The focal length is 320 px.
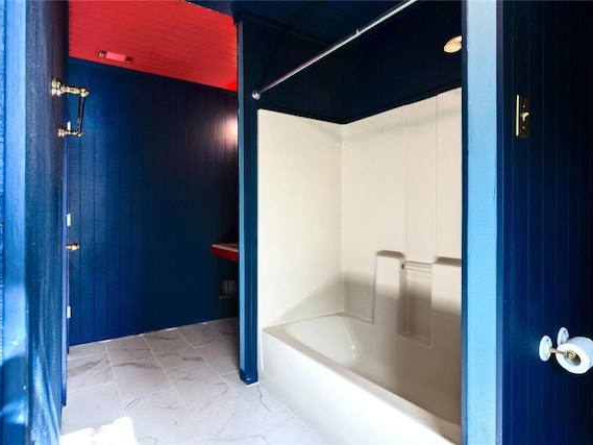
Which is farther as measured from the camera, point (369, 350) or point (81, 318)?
point (81, 318)

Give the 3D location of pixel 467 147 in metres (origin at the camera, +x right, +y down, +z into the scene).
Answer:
(0.53, -0.23, 0.99)

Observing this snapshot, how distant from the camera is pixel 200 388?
220 cm

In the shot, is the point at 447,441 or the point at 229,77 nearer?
the point at 447,441

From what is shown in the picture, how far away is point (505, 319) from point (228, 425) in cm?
156

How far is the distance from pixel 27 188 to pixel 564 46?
1648 mm

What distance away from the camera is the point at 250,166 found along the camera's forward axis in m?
2.22

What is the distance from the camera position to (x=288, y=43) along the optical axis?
2.38 metres

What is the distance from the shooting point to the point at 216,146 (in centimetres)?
360

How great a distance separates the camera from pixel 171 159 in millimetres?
3359

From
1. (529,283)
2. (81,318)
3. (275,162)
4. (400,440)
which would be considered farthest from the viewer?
(81,318)

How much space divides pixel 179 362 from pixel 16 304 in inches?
94.3

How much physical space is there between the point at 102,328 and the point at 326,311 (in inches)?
84.0

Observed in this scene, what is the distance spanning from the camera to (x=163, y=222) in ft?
11.0

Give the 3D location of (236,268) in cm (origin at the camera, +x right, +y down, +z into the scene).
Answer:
(-70, 53, 376)

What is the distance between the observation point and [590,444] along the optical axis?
1365mm

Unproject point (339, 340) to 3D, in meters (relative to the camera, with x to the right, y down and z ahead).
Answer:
(0.32, 0.88, 2.43)

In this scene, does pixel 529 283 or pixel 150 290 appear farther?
pixel 150 290

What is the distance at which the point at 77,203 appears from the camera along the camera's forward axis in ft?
9.66

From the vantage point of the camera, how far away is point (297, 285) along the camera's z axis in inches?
95.3

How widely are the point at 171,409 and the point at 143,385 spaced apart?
0.42 metres

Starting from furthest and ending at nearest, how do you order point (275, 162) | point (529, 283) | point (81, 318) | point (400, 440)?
point (81, 318) → point (275, 162) → point (400, 440) → point (529, 283)

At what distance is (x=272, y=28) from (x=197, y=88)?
4.62 feet
